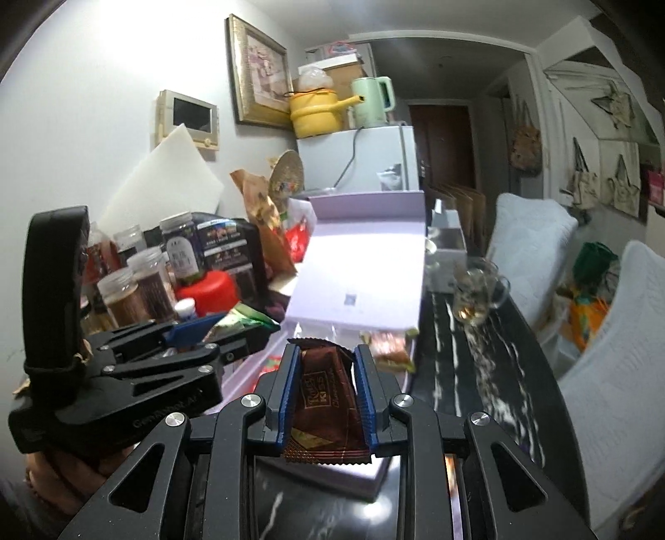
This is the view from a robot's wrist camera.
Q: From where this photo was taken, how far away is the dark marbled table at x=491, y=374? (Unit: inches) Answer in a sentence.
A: The dark marbled table at x=491, y=374 lies at roughly 12.3 inches from the camera.
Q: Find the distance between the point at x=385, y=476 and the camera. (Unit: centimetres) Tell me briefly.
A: The point at x=385, y=476 is at a depth of 21.6 centimetres.
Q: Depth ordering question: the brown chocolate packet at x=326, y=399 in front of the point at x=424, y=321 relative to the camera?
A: Yes
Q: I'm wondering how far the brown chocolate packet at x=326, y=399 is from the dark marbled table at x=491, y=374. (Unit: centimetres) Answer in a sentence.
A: Between the dark marbled table at x=491, y=374 and the brown chocolate packet at x=326, y=399, the distance is 33.6 centimetres.
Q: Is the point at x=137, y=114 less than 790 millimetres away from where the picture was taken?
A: Yes
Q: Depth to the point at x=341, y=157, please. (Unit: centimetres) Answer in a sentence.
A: The point at x=341, y=157 appears at a camera distance of 99.0 centimetres.
